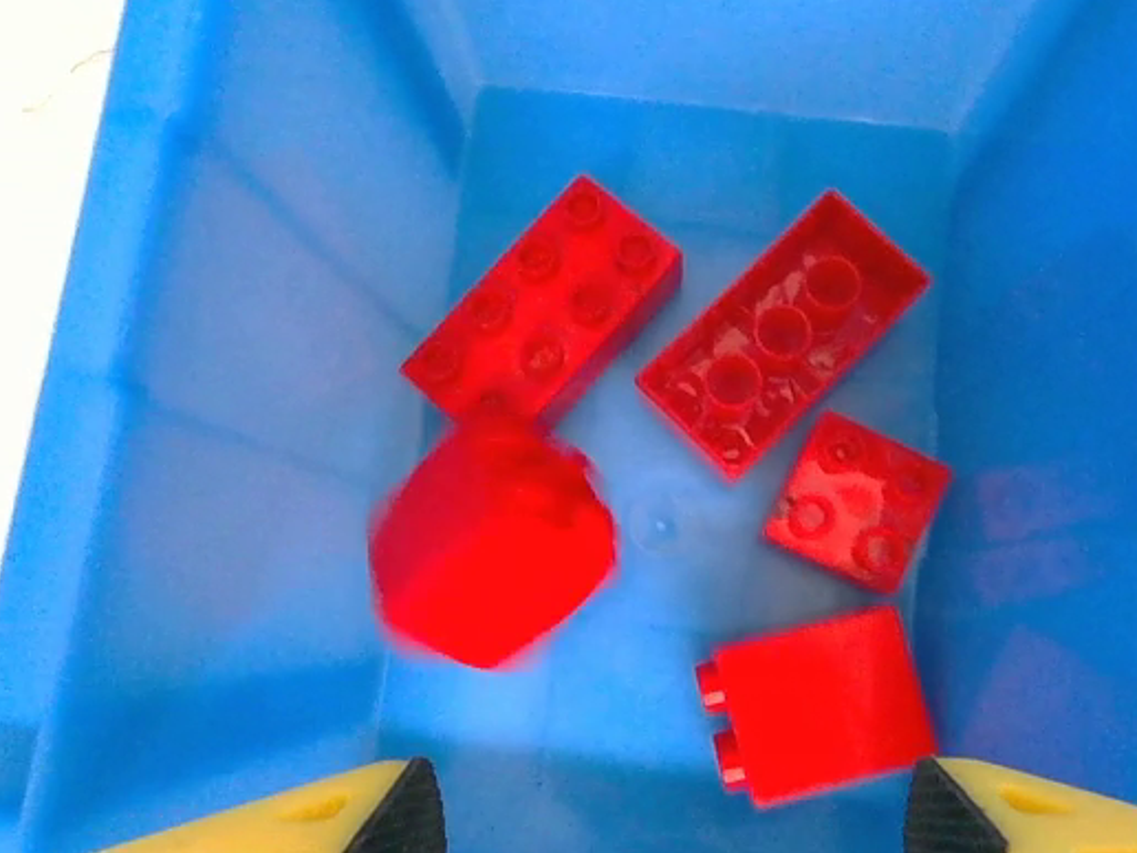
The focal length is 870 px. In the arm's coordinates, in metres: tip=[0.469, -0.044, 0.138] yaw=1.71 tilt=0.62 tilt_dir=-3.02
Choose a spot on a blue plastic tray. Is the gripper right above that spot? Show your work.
Blue plastic tray: at (1105, 142)
Where the gripper would land: (666, 712)
Gap right in the picture ~ 0.070 m
Gap up in the picture ~ 0.094 m
Picture right, in the arm's axes = (cos(yaw), sin(yaw)) = (cos(1.71), sin(1.71)) = (-0.139, 0.990)
Picture up, in the arm's axes = (-sin(yaw), cos(yaw)) = (-0.990, -0.139)
Move = gap right * picture right + gap up * picture up = 0.070 * (-0.139, 0.990) + 0.094 * (-0.990, -0.139) = (-0.103, 0.056) m
Target = tip + move = (0.469, -0.044) + (-0.103, 0.056) = (0.366, 0.012) m
Distance to move = sqrt((-0.103)**2 + 0.056**2) = 0.117 m
Lined up (within 0.02 m)? 0.117 >= 0.02, so no
